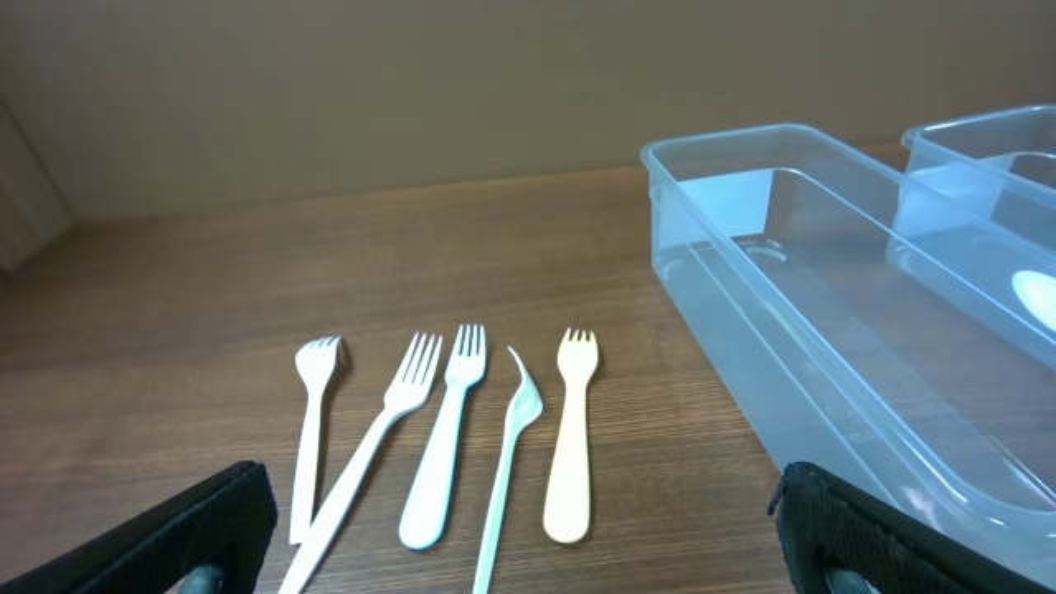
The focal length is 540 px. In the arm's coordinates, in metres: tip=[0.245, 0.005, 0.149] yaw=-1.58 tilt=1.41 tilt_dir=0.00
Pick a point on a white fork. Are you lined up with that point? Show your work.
White fork: pixel (426, 505)
Going straight down, the gripper lands: below the image
Gap right in the image ≈ -0.066 m
Gap up in the image ≈ 0.102 m
Image right, in the arm's axes = (cos(yaw), sin(yaw)) = (cos(-1.58), sin(-1.58)) = (-0.009, -1.000)
Image up, in the arm's axes = (-sin(yaw), cos(yaw)) = (1.000, -0.009)
Move = gap right × image right + gap up × image up = -0.066 × (-0.009, -1.000) + 0.102 × (1.000, -0.009) = (0.103, 0.065) m
Goal = tip + move = (0.245, 0.005) + (0.103, 0.065) = (0.348, 0.070) m
Distance to move = √(0.103² + 0.065²) = 0.122 m
Lined up (within 0.02 m)? 0.122 ≥ 0.02, so no
